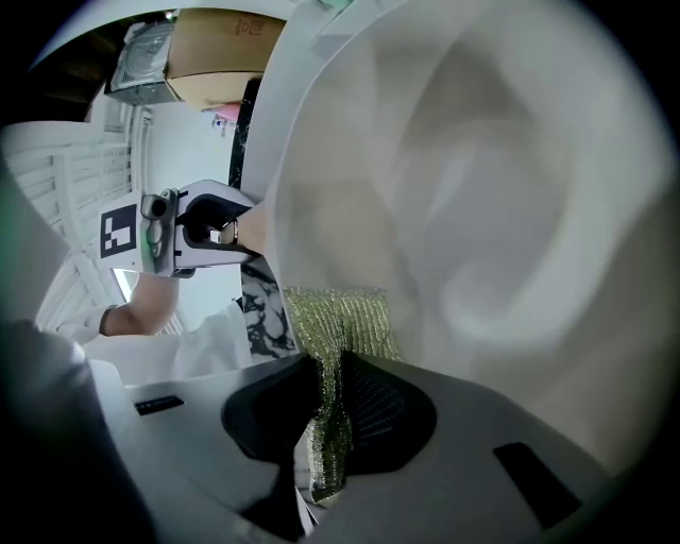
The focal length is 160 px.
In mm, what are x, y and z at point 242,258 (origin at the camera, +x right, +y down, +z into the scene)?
(-100, -14, 158)

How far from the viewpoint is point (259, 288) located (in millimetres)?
187

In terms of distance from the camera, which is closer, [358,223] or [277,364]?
[277,364]

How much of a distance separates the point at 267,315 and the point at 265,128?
0.747 feet

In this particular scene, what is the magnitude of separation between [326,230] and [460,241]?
117 mm

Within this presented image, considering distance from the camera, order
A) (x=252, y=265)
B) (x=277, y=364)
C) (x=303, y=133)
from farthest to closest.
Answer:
(x=252, y=265) → (x=303, y=133) → (x=277, y=364)

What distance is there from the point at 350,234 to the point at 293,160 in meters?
0.079

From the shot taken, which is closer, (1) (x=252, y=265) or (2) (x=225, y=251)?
(2) (x=225, y=251)

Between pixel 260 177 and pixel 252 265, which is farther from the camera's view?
pixel 252 265

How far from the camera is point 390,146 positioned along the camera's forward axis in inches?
4.75

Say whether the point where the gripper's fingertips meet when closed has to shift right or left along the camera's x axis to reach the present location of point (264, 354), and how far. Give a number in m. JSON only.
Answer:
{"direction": "left", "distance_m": 0.054}

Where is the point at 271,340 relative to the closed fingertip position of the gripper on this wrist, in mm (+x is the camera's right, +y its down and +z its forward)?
(-52, 10, 28)

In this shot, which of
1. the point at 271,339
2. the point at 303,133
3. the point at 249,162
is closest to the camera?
the point at 303,133

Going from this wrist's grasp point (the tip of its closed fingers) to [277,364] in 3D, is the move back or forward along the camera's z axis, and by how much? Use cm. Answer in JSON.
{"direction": "back", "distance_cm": 2.8}

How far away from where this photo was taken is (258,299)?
173 mm

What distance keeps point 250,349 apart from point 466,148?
0.260 metres

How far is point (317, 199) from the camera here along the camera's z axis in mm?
133

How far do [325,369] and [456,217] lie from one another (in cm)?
15.5

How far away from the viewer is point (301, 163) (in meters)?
0.118

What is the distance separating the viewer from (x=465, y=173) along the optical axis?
0.105 m

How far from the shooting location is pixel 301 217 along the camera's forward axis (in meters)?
0.135

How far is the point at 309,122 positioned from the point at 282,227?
3.60 inches

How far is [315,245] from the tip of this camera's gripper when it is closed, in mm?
82

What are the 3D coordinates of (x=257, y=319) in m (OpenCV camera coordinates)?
(-0.079, 0.048, 0.150)

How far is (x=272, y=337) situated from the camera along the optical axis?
138mm

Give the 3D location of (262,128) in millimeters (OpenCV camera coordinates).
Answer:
(-92, -181, 152)

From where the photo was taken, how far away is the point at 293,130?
0.335ft
